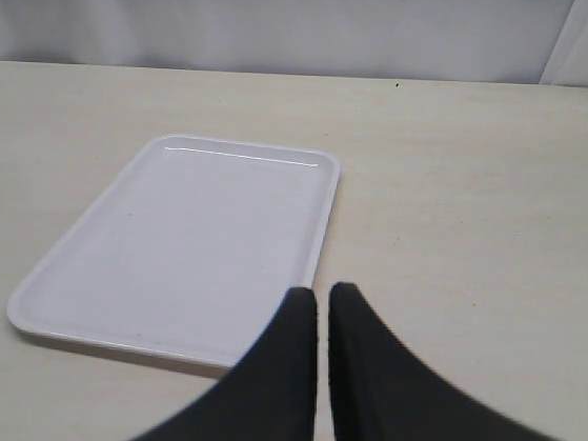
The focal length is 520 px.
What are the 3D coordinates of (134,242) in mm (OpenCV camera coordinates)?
(-123, 17, 405)

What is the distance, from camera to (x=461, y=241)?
423 mm

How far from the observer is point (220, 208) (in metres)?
0.442

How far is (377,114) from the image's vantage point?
0.595m

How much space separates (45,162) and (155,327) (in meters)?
0.244

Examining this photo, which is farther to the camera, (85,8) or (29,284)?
(85,8)

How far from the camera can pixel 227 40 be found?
65.8 cm

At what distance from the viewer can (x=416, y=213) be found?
0.449m

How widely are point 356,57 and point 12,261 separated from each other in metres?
0.464

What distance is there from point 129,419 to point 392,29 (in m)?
0.535

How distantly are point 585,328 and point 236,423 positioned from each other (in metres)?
0.365

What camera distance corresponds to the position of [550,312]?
0.370 metres

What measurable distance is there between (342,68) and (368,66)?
34 millimetres

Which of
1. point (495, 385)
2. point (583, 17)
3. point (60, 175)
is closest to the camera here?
point (495, 385)

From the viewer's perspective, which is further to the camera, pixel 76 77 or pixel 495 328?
pixel 76 77

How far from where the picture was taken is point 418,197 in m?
0.469

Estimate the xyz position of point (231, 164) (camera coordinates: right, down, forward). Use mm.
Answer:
(-59, -54, 496)

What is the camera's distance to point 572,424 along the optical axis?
30.3 cm

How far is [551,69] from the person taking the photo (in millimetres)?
657

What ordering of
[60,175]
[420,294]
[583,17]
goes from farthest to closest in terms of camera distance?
[583,17] → [60,175] → [420,294]

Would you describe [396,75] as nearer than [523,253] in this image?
No

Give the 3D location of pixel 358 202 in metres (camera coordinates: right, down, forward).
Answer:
(0.057, -0.016, 0.458)

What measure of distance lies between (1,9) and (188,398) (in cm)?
59.2
